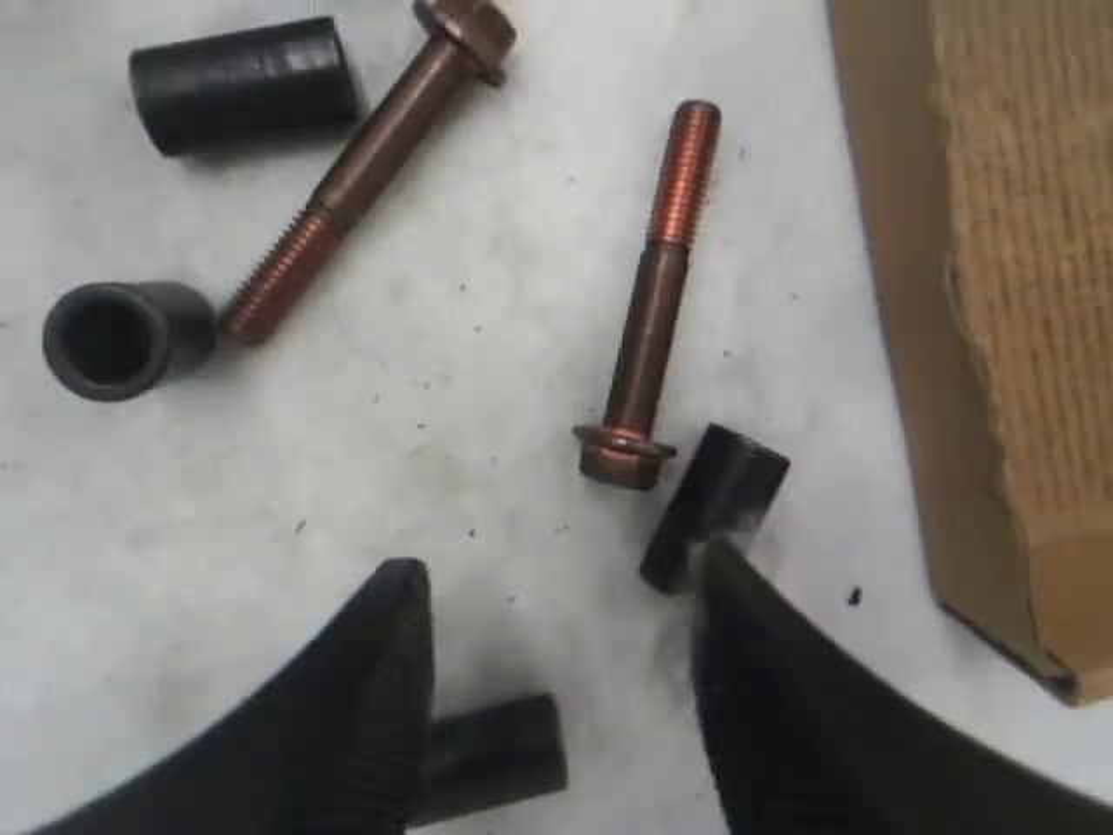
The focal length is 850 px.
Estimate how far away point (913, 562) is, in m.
0.200
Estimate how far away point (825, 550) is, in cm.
19.5
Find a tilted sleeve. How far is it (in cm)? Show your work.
Location: (712, 505)
Edge pixels: (676, 591), (751, 440)
Span in the image = sqrt((751 - 676)^2 + (591 - 440)^2) = 169 px
Actual span: about 3.5 cm
Depth = focal length * actual span / span in the image = 850 * 3.5 / 169 = 17.6 cm
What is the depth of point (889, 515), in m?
0.197
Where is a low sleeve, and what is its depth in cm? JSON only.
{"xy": [496, 759], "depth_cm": 17.4}
